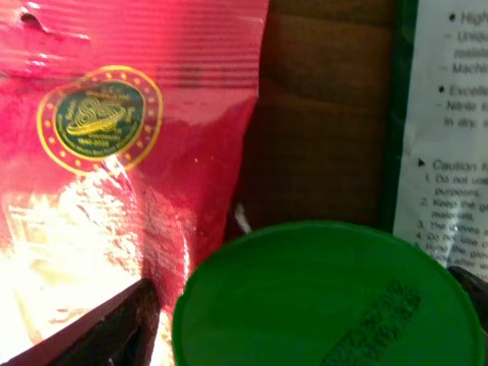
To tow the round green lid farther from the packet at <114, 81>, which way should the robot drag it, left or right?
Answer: right
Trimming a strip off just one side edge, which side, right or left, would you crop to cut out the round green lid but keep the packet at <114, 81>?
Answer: right
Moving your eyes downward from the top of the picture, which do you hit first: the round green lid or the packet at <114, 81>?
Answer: the packet
